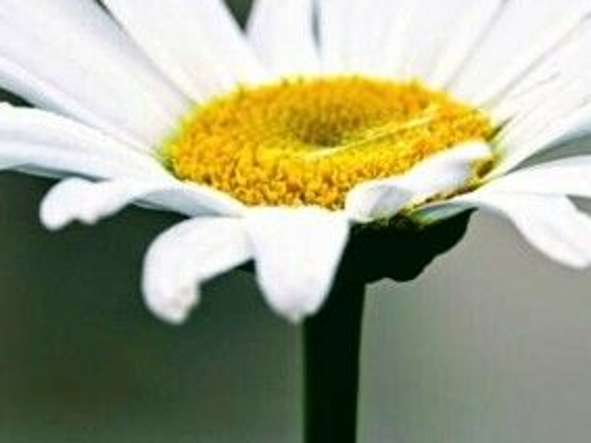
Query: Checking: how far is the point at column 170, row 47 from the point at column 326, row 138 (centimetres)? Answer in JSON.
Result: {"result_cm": 1.9}
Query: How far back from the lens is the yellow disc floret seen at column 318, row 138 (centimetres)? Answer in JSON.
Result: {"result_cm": 20.1}
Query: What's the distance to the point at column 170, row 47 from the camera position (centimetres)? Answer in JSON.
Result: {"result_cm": 21.8}
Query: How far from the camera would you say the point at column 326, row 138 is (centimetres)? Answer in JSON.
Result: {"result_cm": 20.1}
